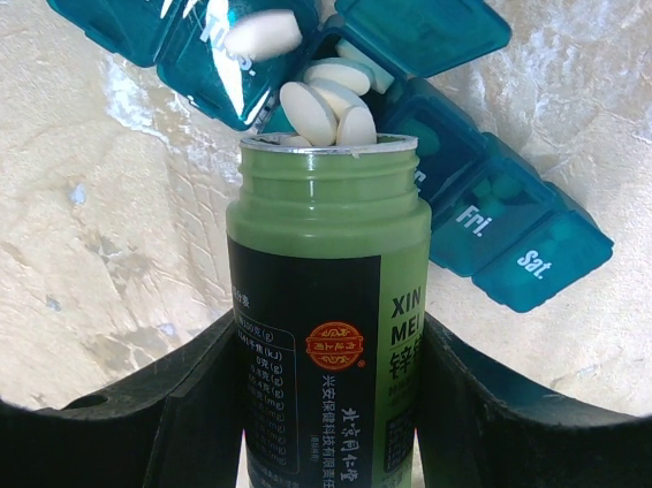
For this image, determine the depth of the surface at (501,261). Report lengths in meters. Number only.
0.148
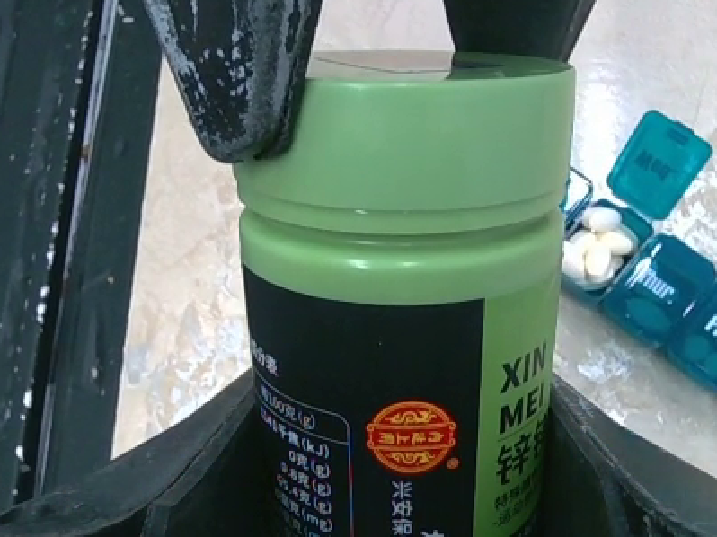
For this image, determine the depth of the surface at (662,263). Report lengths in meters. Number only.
0.264
